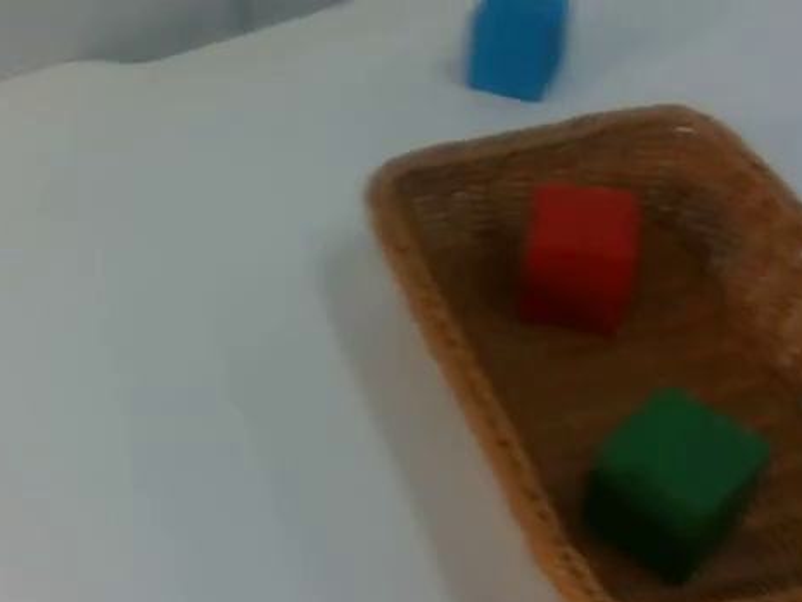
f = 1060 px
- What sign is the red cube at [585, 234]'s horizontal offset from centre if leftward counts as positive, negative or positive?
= negative
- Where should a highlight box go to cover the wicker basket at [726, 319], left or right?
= right
